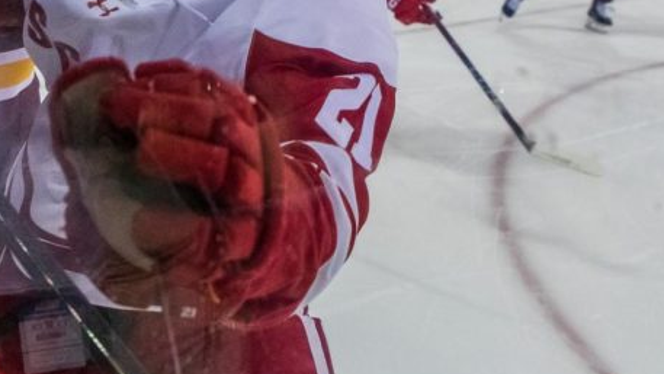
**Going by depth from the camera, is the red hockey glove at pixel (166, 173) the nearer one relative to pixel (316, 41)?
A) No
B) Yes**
B

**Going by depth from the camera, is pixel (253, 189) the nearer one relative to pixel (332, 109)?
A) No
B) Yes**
B

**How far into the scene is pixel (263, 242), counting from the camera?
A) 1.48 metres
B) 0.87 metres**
A

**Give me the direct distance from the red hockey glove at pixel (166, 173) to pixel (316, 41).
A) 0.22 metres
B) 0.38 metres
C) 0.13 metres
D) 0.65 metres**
B

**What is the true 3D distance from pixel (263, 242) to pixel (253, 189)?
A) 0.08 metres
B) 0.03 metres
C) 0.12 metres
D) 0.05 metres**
A

